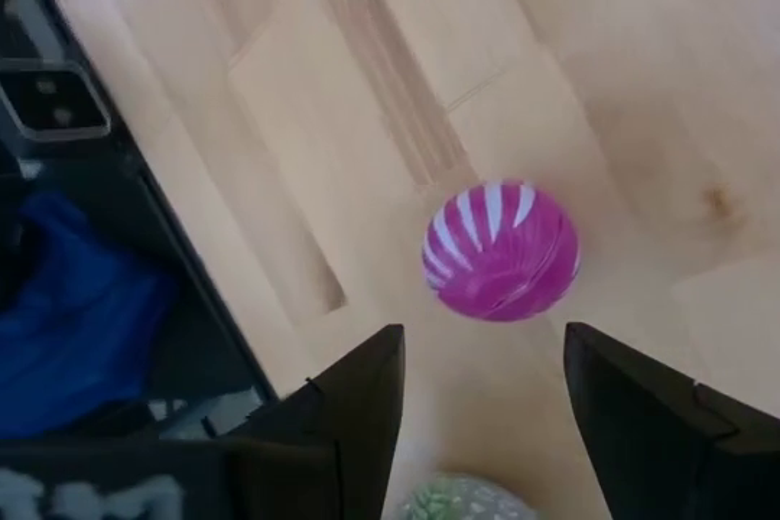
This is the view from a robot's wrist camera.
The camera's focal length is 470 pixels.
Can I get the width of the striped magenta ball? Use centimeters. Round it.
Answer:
Approx. 5 centimeters
